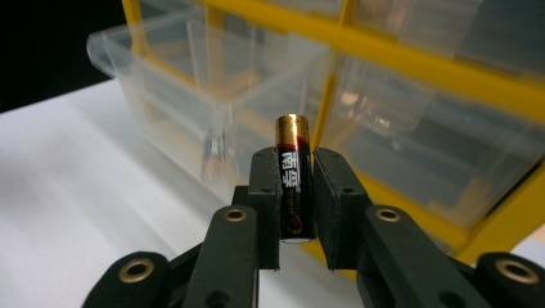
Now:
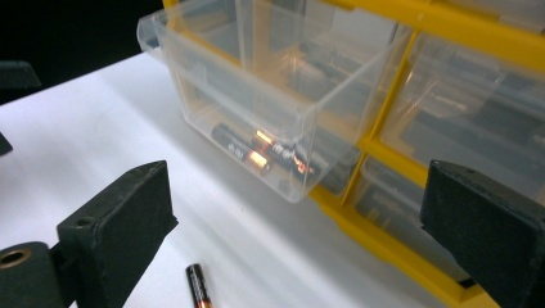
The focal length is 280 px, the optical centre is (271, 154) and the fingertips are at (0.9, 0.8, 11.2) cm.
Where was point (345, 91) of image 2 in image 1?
[268, 95]
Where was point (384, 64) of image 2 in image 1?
[308, 77]
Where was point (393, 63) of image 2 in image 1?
[317, 76]
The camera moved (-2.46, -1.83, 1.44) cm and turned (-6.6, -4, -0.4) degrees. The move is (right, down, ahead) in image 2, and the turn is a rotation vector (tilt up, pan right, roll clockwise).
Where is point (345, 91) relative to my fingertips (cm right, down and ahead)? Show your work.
Match in image 1: (268, 95)
Lens distortion: small
Without the rotation = (268, 95) rotated by (6.6, 4, 0.4) degrees = (288, 60)
Disparity in x = 288 − 345 = -57 px
Pixels from centre = 288 − 271 = 17 px
Depth = (focal length × move right − pixels from centre × move ahead) / disparity = (280 × (-2.46) − 17 × 1.44) / (-57) = (-688.8 − 24.48) / (-57) = -713.28 / (-57) = 12.5 cm
Right of the camera = (x − centre x) × depth / focal length = (345 − 271) × 12.5 / 280 = 3.3 cm
Down from the camera = (y − centre y) × depth / focal length = (91 − 154) × 12.5 / 280 = -2.8 cm
Offset = (right, down, depth) − fingertips = (3.3, -2.8, 12.5) − (0.9, 0.8, 11.2) = (2.4, -3.6, 1.3) cm
Would the fingertips close on that exact spot? no
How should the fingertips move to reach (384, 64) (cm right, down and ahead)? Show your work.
Match in image 1: (308, 77)
Lens distortion: small
Without the rotation = (308, 77) rotated by (6.6, 4, 0.4) degrees = (331, 40)
Disparity in x = 331 − 384 = -53 px
Pixels from centre = 331 − 271 = 60 px
Depth = (focal length × move right − pixels from centre × move ahead) / disparity = (280 × (-2.46) − 60 × 1.44) / (-53) = (-688.8 − 86.4) / (-53) = -775.2 / (-53) = 14.6 cm
Right of the camera = (x − centre x) × depth / focal length = (384 − 271) × 14.6 / 280 = 5.9 cm
Down from the camera = (y − centre y) × depth / focal length = (64 − 154) × 14.6 / 280 = -4.7 cm
Offset = (right, down, depth) − fingertips = (5.9, -4.7, 14.6) − (0.9, 0.8, 11.2) = (5.0, -5.5, 3.4) cm
Would the fingertips close on that exact spot? no
